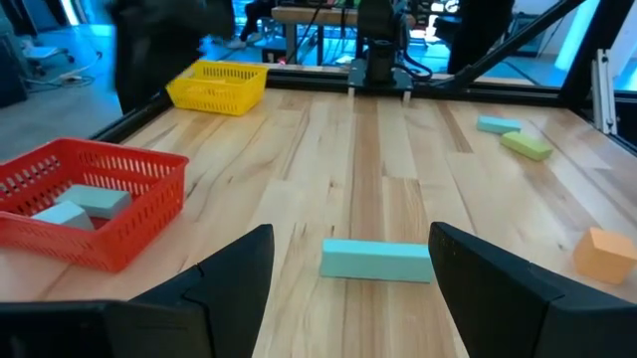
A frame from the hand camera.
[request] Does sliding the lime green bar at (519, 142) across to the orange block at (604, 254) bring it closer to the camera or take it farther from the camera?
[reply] Closer
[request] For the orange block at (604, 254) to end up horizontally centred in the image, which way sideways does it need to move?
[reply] Left
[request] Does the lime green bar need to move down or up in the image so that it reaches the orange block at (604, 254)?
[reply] Down
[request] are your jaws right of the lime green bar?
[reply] No
